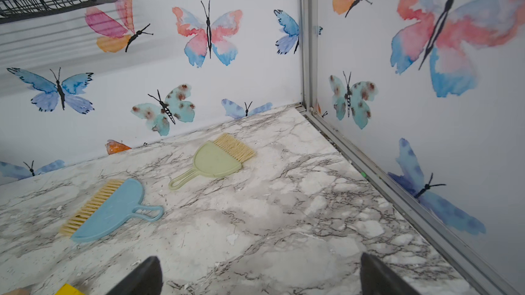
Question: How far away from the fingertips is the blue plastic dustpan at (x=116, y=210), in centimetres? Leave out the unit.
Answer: 33.5

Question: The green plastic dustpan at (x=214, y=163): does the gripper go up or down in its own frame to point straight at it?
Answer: down

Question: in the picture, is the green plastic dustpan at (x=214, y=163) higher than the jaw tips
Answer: yes

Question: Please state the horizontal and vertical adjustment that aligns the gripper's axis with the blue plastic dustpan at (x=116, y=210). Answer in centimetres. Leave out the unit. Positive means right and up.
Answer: [-23.0, -14.4]

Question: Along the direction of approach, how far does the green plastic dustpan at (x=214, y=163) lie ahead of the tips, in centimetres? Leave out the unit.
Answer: 27.7

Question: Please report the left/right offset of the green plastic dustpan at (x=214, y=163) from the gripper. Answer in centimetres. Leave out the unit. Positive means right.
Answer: -8.1

